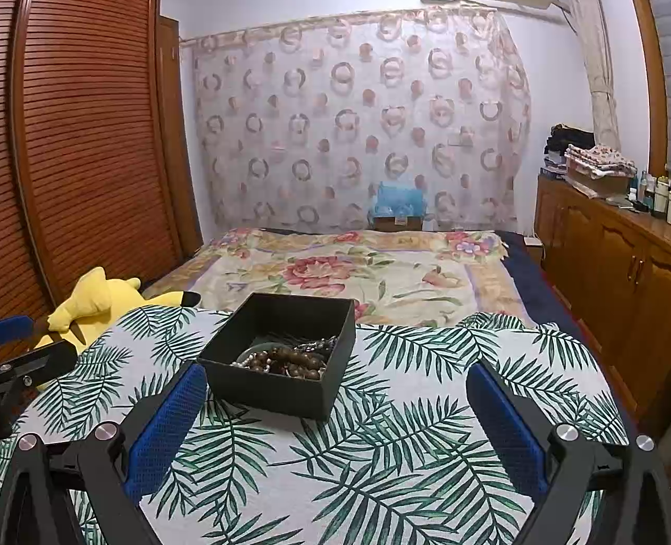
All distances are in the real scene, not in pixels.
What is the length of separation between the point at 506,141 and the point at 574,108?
23.99 inches

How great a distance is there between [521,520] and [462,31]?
2289mm

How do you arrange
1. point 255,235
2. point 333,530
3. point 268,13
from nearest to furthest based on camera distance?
point 333,530 < point 255,235 < point 268,13

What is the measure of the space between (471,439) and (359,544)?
132 mm

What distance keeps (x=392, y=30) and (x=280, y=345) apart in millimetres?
2092

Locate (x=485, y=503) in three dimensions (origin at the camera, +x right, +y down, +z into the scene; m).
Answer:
(0.114, 0.175, 0.178)

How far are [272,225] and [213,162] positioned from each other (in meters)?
0.66

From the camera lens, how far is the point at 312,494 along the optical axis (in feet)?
0.68

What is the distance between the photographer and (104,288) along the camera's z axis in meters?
0.65

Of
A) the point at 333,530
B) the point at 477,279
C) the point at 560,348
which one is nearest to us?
the point at 333,530

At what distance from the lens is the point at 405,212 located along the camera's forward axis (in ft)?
6.54

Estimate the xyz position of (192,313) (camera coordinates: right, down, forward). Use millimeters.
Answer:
(-219, 62, 456)

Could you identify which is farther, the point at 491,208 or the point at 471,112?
the point at 491,208

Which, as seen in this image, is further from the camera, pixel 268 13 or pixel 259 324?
pixel 268 13

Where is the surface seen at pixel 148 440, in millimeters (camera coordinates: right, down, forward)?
(-49, 44, 66)

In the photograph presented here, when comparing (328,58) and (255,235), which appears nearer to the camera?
(255,235)

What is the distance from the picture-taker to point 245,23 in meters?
1.71

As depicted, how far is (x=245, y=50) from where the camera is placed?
1.79 metres

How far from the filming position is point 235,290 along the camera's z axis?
1127mm

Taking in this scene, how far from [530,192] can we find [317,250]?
5.079 ft

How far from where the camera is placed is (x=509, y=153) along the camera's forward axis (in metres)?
1.77

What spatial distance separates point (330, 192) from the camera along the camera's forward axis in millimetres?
2143

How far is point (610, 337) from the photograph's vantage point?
103.2 centimetres
